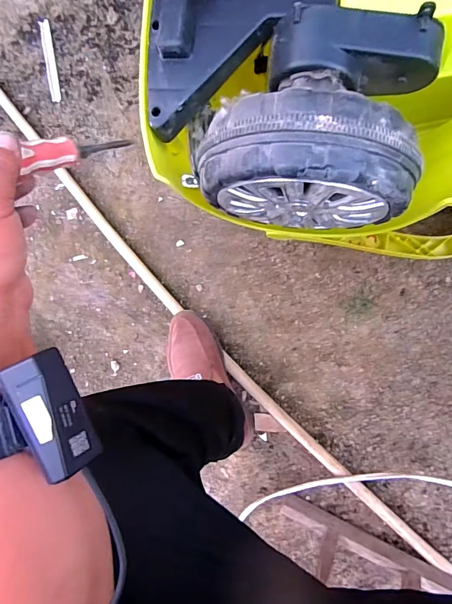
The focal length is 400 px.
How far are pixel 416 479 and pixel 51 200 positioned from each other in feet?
2.782

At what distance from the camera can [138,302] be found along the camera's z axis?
78.2cm

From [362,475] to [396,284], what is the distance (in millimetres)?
334

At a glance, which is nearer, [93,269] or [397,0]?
[397,0]

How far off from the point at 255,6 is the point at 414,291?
52.7 centimetres

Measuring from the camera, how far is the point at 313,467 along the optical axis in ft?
2.297

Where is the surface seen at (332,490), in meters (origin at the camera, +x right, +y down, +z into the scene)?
(0.183, 0.323, 0.689)

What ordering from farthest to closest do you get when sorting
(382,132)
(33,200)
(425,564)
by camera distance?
(33,200), (425,564), (382,132)

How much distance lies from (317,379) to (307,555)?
0.309 metres

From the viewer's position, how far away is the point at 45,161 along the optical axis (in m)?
0.315

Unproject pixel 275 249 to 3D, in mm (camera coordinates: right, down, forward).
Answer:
(90, -97, 736)

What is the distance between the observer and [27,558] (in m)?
0.220

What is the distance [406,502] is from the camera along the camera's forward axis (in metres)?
0.682

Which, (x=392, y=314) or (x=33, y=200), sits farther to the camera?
(x=33, y=200)

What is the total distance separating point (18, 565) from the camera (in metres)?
0.218

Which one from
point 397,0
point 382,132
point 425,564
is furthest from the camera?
point 425,564

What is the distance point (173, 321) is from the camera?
73.3 cm

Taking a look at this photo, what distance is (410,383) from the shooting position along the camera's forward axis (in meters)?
0.684

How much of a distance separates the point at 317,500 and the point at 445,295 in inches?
16.38

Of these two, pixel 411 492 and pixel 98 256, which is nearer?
pixel 411 492

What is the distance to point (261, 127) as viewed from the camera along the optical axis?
26.4 cm

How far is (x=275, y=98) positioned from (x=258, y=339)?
514 millimetres

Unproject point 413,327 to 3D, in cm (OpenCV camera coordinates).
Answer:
(32.4, 4.5, 69.3)
